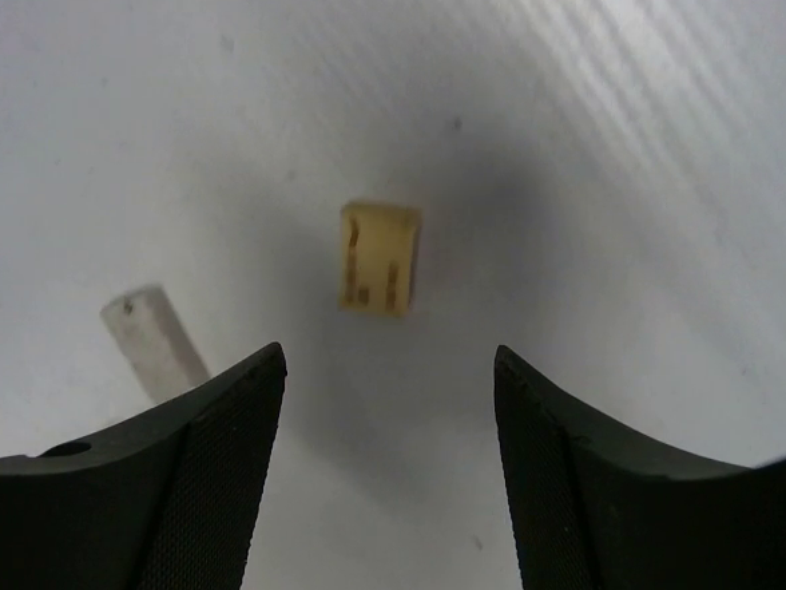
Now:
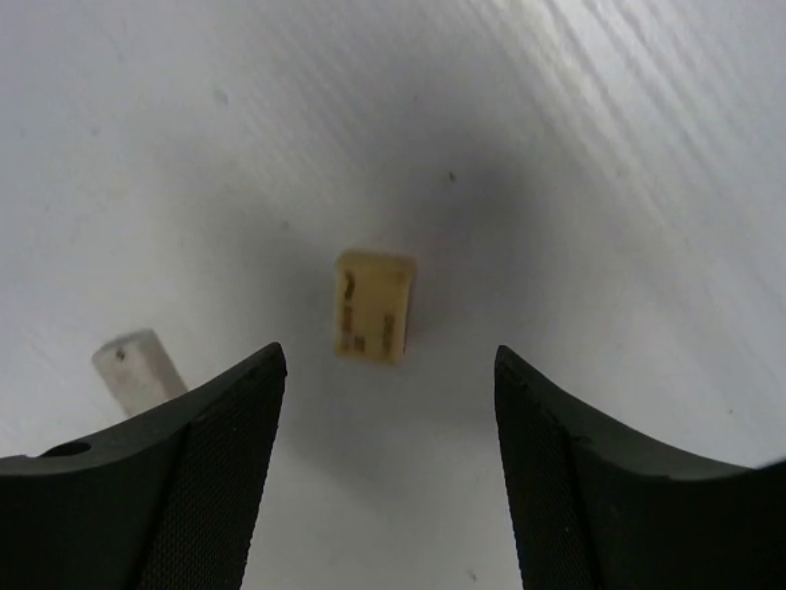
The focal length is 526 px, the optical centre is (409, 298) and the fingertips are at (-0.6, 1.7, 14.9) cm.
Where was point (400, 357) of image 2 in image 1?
[405, 311]
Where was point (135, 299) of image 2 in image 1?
[143, 253]
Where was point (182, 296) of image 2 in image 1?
[189, 250]
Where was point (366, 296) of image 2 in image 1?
[371, 245]
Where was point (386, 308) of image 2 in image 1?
[390, 258]
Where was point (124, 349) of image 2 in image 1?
[132, 303]
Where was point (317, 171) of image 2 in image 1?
[323, 120]
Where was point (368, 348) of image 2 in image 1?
[372, 300]
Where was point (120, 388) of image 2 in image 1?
[128, 342]
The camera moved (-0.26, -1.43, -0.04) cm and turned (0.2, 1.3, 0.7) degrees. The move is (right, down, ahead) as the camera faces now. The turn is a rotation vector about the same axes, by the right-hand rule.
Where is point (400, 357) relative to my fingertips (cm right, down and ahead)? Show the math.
In image 1: (405, 311)
Lens distortion: small
With the camera's turn undone = (405, 311) rotated by (-0.2, -1.3, -0.7) degrees = (393, 313)
Parallax in y = 313 - 357 = -44 px
Pixels from centre = 313 - 298 = 15 px
Depth = (focal length * move down - pixels from centre * move ahead) / parallax = (526 * (-1.43) - 15 * (-0.04)) / (-44) = (-752.18 - (-0.6)) / (-44) = -751.58 / (-44) = 17.1 cm
Right of the camera = (x - centre x) * depth / focal length = (400 - 409) * 17.1 / 526 = -0.3 cm
Down from the camera = (y - centre y) * depth / focal length = (357 - 298) * 17.1 / 526 = 1.9 cm
From the fingertips = (right, down, depth) - fingertips = (-0.3, 1.9, 17.1) - (-0.6, 1.7, 14.9) = (0.3, 0.2, 2.2) cm
Between the fingers? no
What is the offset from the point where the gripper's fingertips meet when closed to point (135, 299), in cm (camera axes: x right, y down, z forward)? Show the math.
In image 1: (143, 253)
Lens distortion: small
With the camera's turn undone = (143, 253) rotated by (-0.2, -1.3, -0.7) degrees = (127, 258)
Parallax in y = 258 - 299 = -41 px
Pixels from centre = 258 - 298 = -40 px
Depth = (focal length * move down - pixels from centre * move ahead) / parallax = (526 * (-1.43) - (-40) * (-0.04)) / (-41) = (-752.18 - 1.6) / (-41) = -753.78 / (-41) = 18.4 cm
Right of the camera = (x - centre x) * depth / focal length = (135 - 409) * 18.4 / 526 = -9.6 cm
Down from the camera = (y - centre y) * depth / focal length = (299 - 298) * 18.4 / 526 = 0.0 cm
From the fingertips = (right, down, depth) - fingertips = (-9.6, 0.0, 18.4) - (-0.6, 1.7, 14.9) = (-9.0, -1.7, 3.5) cm
Between the fingers? no
